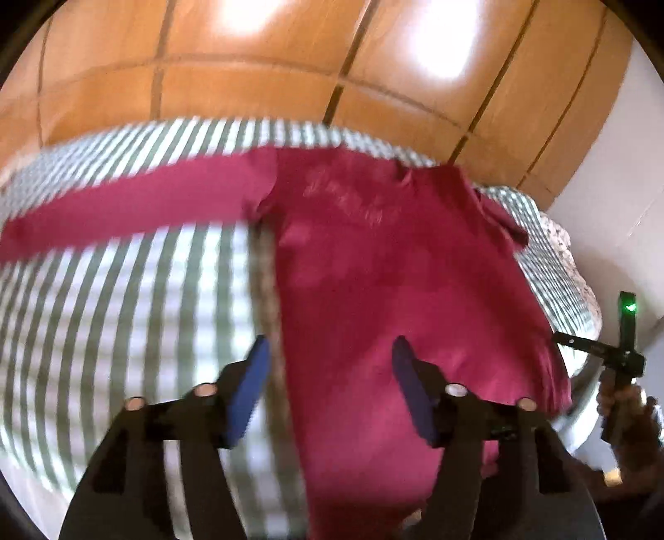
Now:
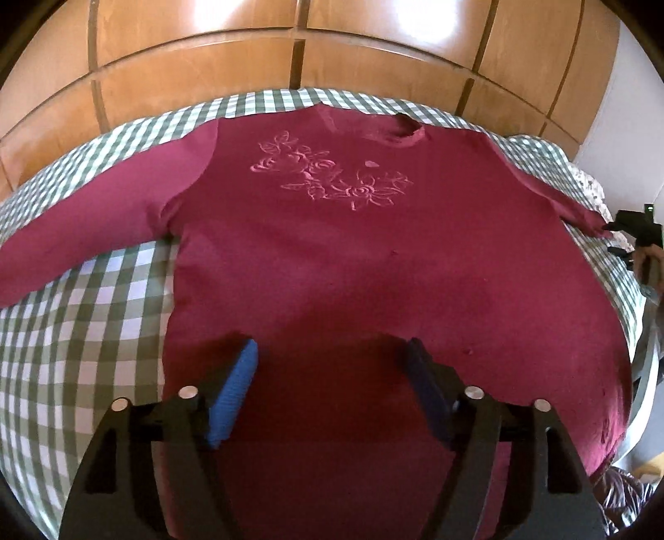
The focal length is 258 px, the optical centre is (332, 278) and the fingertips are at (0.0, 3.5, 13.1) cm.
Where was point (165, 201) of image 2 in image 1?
[258, 202]
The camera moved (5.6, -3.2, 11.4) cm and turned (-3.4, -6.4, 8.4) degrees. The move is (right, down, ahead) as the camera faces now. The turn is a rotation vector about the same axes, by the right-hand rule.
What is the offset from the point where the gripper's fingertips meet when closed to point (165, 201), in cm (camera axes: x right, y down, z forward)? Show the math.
Same point in image 1: (258, 202)
Lens distortion: too large to triangulate
Estimated depth ≈ 14.9 cm
Right of the camera ≈ -11.8 cm
Down from the camera ≈ -5.4 cm
Offset = (right, down, depth) − fingertips = (-11.8, -5.4, 14.9) − (0.0, 3.5, 13.1) = (-11.8, -8.9, 1.8) cm
Between the fingers? no
